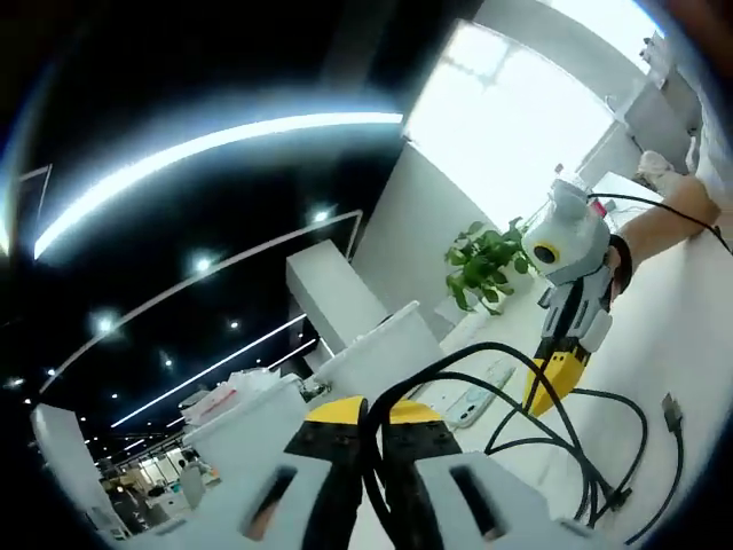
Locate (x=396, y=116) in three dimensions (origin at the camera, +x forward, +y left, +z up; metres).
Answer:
(2.211, -0.236, 1.793)

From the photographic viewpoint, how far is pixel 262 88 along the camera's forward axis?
4.647 ft

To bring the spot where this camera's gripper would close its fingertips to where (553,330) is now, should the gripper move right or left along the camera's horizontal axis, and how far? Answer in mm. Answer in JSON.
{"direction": "right", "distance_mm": 164}

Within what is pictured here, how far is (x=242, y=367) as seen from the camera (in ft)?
16.673

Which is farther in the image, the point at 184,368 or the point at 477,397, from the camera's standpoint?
the point at 184,368

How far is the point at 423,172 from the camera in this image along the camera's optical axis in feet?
9.110

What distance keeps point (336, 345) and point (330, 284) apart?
818 millimetres

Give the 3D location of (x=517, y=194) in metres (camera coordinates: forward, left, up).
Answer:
(2.021, -1.427, 0.859)

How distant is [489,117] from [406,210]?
1764 millimetres

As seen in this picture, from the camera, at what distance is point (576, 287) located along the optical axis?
0.545 ft

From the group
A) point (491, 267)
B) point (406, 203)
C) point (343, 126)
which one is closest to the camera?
point (491, 267)

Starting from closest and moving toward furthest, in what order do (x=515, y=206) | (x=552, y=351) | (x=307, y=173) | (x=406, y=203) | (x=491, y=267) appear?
(x=552, y=351) < (x=491, y=267) < (x=515, y=206) < (x=307, y=173) < (x=406, y=203)

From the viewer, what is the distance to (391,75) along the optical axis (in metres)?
1.960

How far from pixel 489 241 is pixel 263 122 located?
5.661 ft

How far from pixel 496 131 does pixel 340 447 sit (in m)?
2.646

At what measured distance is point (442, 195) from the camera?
2.708m

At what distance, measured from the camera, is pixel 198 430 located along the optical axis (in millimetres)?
430

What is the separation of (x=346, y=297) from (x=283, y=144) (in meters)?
2.034

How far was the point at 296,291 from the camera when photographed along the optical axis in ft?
11.523

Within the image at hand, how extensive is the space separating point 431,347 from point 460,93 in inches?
100.78

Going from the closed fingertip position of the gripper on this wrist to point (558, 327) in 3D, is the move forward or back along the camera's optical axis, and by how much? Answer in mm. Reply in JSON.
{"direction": "forward", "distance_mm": 45}

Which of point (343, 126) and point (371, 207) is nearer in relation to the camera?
point (343, 126)

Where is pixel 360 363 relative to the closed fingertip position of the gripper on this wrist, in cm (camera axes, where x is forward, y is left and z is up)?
(54.4, 4.1, -19.3)

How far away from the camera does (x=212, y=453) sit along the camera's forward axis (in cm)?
42.2

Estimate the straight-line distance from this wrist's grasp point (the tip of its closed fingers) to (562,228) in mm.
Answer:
188

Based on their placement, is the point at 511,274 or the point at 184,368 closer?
the point at 511,274

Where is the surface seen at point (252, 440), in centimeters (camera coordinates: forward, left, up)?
(49.2, 33.8, -44.3)
